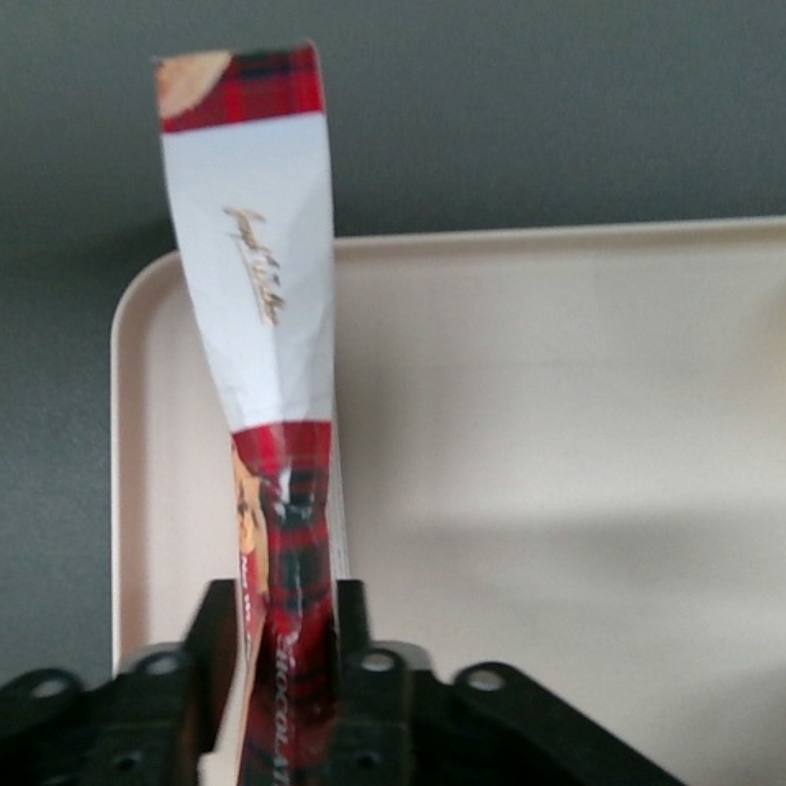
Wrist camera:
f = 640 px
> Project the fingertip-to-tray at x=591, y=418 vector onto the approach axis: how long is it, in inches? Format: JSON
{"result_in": 3.1}
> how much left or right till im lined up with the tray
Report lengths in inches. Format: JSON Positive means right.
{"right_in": 4.4}
